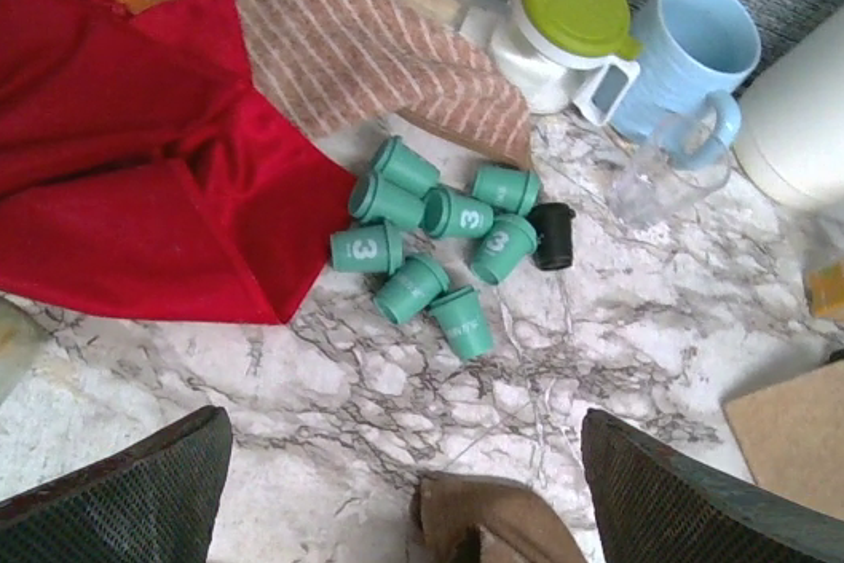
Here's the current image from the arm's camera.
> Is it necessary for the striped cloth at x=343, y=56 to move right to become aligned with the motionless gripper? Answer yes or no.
Yes
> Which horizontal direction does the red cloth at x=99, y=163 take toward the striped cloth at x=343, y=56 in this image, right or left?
Right
